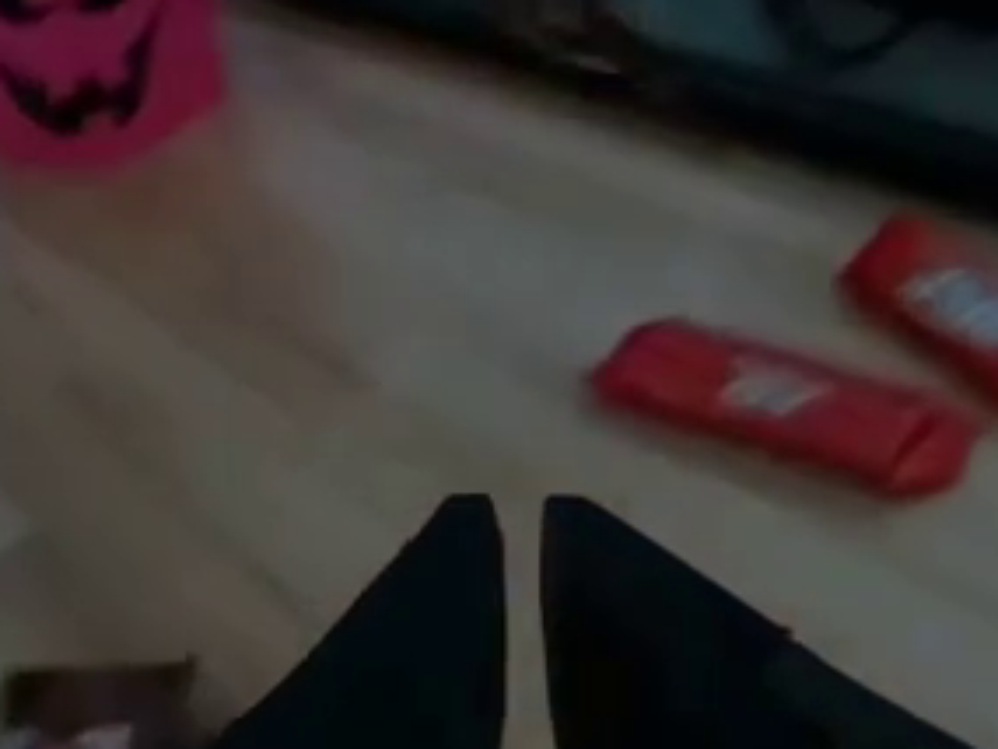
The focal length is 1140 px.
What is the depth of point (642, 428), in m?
0.292
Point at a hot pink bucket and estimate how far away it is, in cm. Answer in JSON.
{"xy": [54, 1], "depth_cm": 41.0}
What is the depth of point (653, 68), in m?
0.408
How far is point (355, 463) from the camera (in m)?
0.299
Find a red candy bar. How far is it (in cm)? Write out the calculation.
Location: (695, 376)
Endpoints: (619, 350), (965, 463)
Apparent span = sqrt((965 - 619)**2 + (463 - 350)**2) = 364 px
Real span ~ 8.7 cm
Distance from the camera = focal length * real span / apparent span = 1140 * 8.7 / 364 = 27.2 cm
